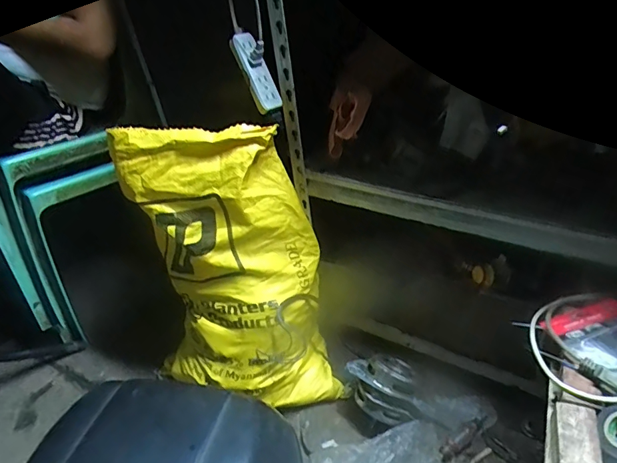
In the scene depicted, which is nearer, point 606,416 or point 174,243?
point 606,416

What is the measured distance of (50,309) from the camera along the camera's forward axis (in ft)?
3.575

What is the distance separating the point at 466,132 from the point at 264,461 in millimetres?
575

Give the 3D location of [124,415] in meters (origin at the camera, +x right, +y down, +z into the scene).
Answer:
(-0.250, 0.250, 0.629)

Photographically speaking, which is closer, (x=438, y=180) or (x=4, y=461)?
(x=438, y=180)

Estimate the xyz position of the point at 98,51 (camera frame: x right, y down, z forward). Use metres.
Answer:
(-0.440, -0.378, 0.967)

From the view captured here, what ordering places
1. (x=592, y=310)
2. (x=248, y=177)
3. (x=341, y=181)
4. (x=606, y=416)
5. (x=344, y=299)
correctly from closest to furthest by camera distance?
1. (x=606, y=416)
2. (x=592, y=310)
3. (x=248, y=177)
4. (x=341, y=181)
5. (x=344, y=299)

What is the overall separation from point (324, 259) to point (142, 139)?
44.2cm

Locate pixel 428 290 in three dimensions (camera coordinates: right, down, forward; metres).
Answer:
(0.233, 0.115, 0.900)

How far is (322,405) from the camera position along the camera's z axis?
936 millimetres

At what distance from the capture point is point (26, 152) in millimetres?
964

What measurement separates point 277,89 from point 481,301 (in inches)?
20.46

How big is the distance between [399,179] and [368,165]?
0.235 feet

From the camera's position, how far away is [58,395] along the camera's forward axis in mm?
1065

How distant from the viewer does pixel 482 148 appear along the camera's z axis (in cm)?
76.3

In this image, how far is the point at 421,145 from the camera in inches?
30.48

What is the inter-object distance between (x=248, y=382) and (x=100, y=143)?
669 mm

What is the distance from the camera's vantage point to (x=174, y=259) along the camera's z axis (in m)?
0.844

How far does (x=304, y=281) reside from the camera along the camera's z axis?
0.871 m

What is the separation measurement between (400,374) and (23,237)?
809 millimetres

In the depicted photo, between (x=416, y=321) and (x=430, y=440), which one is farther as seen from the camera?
(x=416, y=321)

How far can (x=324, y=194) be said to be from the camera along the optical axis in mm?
912

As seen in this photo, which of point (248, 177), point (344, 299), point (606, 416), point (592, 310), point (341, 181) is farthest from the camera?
point (344, 299)
